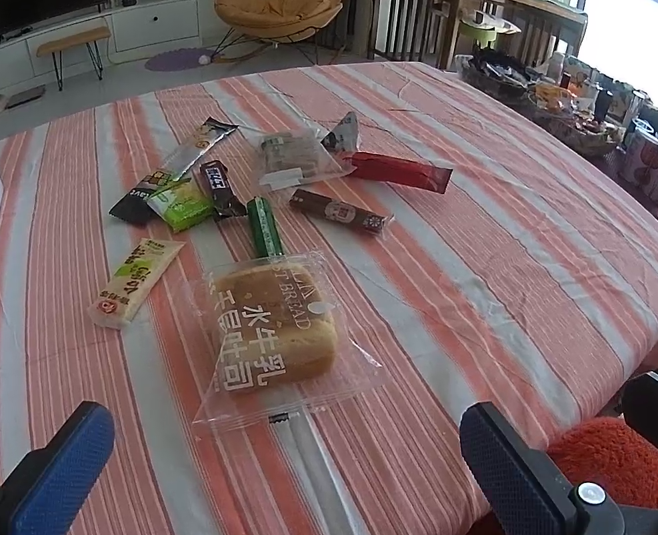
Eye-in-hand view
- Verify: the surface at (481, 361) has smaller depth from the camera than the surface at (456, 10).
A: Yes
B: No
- A
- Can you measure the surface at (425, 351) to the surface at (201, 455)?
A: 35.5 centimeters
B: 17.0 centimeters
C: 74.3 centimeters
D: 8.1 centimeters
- B
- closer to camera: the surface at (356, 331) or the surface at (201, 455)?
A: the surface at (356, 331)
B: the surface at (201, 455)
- B
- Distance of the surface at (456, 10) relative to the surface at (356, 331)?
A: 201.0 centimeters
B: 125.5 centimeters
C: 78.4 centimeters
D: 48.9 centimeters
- A
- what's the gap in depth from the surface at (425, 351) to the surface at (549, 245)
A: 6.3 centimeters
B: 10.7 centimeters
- B
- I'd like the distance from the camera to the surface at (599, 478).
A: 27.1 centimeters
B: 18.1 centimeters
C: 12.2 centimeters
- B
